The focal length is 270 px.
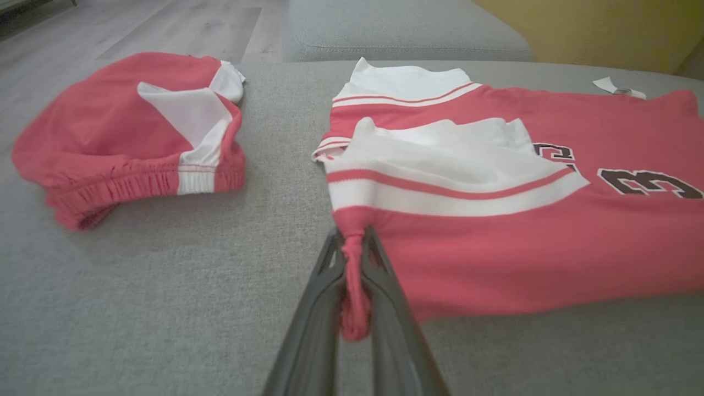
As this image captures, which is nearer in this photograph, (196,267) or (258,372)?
(258,372)

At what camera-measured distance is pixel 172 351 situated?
0.131m

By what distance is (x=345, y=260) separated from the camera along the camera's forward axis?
0.086 meters

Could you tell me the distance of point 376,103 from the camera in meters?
0.255

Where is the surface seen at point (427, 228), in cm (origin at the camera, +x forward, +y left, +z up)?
(12.3, -3.5, -0.9)

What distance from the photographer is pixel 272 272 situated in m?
0.156

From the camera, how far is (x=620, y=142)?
232 mm

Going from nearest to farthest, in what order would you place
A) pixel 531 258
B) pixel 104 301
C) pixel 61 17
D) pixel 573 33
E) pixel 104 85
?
1. pixel 531 258
2. pixel 104 301
3. pixel 104 85
4. pixel 573 33
5. pixel 61 17

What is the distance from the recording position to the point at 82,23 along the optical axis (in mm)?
1616

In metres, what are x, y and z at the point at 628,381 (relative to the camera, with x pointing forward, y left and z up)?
(0.133, -0.148, -0.092)

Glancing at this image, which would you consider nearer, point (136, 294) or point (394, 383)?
point (394, 383)

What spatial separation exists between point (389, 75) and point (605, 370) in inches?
12.18

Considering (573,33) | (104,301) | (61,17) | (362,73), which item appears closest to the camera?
(104,301)

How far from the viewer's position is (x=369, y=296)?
0.077 meters

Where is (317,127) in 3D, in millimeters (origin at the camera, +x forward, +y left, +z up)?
(242, 31, 75)

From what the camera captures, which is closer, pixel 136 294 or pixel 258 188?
pixel 136 294

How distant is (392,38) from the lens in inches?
20.78

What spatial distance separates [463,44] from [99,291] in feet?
2.189

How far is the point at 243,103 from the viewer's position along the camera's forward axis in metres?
0.272

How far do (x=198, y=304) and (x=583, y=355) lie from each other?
0.210 m

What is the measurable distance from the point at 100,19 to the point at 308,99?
2.424m

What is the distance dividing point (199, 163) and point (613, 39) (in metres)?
0.769

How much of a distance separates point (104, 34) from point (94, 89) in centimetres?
201.4
